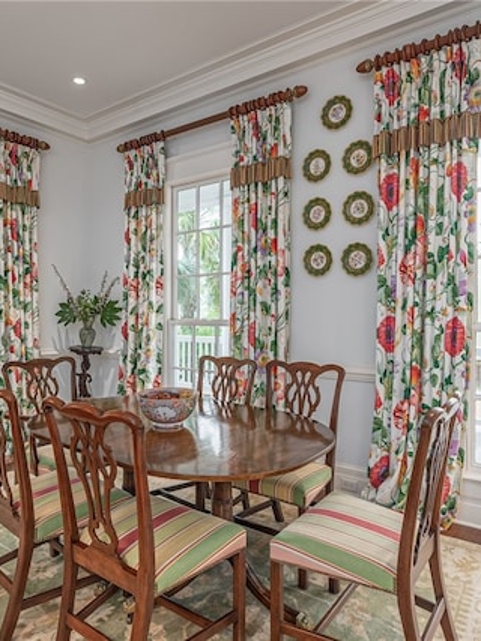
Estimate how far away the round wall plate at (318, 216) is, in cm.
345.3
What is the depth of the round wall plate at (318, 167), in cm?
345.3
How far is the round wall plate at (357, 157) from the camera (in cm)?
325.9
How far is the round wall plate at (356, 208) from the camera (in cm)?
326.0
